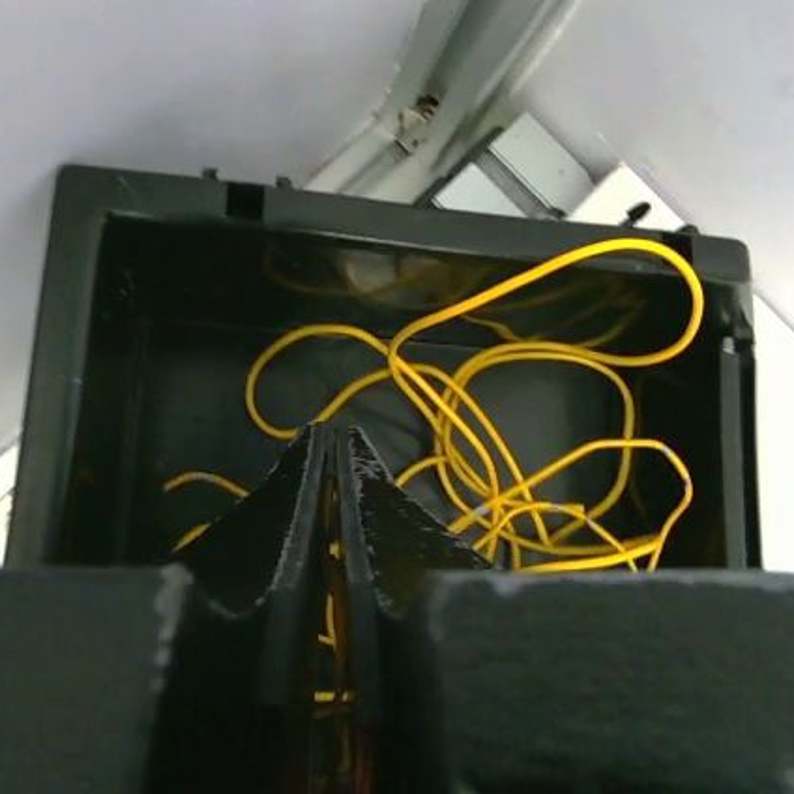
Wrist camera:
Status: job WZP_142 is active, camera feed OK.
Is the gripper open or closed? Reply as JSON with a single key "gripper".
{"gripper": "closed"}
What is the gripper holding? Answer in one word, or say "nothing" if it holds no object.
Nothing
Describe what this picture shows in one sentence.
A black gripper points into a black plastic bin that has a tangled yellow cord lying in it.
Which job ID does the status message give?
WZP_142
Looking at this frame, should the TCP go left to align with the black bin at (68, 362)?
Yes.
